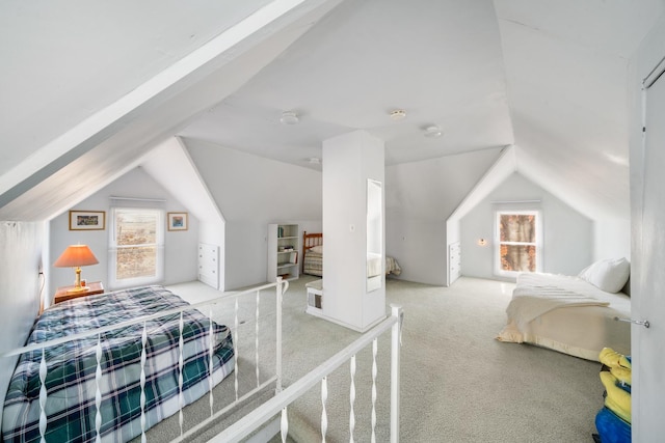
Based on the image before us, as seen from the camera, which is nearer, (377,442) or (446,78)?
(377,442)

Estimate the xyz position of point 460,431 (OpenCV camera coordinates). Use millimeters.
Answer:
(819, 1339, 1603)

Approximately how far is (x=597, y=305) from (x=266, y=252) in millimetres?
4950

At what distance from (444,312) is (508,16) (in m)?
3.46

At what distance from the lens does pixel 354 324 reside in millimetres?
2998

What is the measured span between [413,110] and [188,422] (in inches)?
119

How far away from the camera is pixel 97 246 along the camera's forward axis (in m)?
4.19

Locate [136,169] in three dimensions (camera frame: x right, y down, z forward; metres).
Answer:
(-3.55, -0.94, 4.55)

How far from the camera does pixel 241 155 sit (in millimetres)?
3816

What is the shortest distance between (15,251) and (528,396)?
3.76m

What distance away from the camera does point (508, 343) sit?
2738 mm

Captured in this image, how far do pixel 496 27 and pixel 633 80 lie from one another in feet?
2.19

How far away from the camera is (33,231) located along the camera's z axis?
2354 mm

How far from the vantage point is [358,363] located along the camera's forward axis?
2.29 meters

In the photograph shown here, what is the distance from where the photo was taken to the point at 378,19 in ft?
4.30

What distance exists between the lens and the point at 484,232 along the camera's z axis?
220 inches

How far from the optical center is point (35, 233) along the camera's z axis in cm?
248

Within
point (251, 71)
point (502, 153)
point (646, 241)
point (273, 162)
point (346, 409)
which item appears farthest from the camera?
point (273, 162)

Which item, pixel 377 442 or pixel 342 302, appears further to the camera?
pixel 342 302

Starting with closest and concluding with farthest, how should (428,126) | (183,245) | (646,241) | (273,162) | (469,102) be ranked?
(646,241) → (469,102) → (428,126) → (273,162) → (183,245)

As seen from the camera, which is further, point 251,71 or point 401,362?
point 401,362

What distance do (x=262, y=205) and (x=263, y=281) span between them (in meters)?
1.63

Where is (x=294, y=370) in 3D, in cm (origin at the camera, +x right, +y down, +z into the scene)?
(-33, 132, 222)
